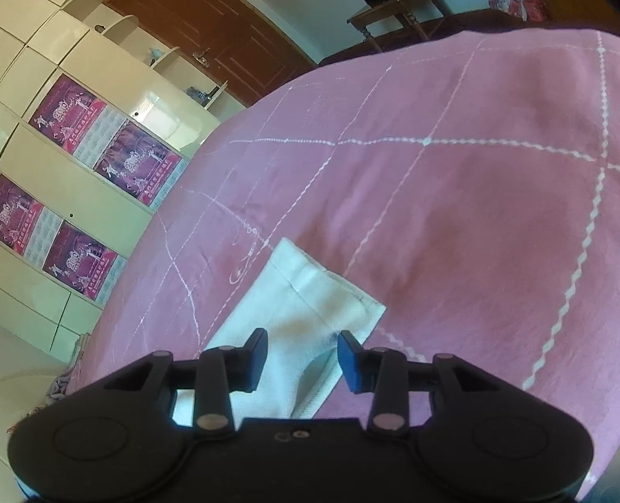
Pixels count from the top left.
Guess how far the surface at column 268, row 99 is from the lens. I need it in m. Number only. 0.703
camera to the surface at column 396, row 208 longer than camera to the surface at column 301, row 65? No.
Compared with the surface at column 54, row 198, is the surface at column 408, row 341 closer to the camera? Yes.
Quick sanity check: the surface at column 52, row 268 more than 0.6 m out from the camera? Yes.
